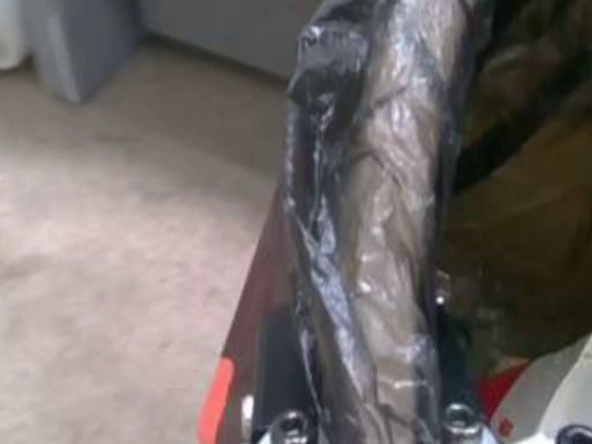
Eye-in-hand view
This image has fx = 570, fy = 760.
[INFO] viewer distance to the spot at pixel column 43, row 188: 0.555 metres
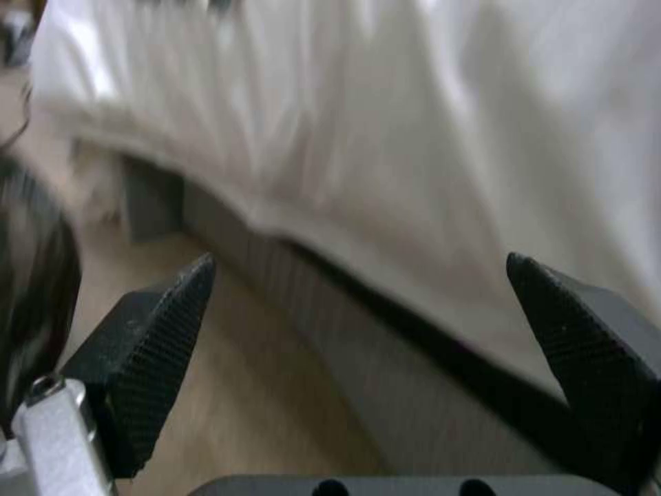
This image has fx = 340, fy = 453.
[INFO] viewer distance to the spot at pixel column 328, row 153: 0.297 metres
